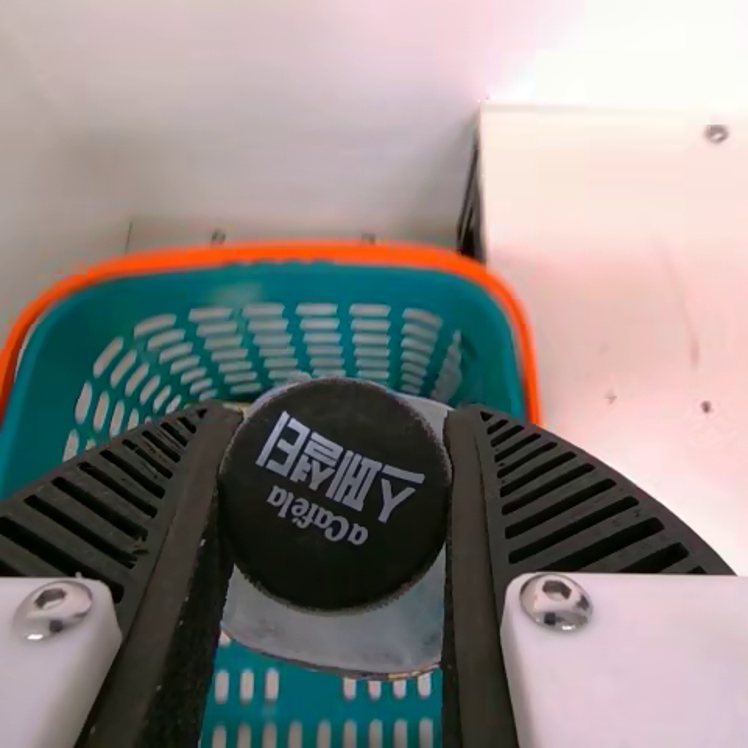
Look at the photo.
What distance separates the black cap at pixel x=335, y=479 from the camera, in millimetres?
Close to 99 millimetres.
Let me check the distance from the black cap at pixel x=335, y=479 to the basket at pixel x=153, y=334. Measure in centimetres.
They're about 33.7 centimetres apart.
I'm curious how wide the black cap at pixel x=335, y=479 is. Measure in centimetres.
That'd be about 3.7 centimetres.
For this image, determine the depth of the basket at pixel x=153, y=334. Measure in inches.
Somewhere near 15.8 inches.
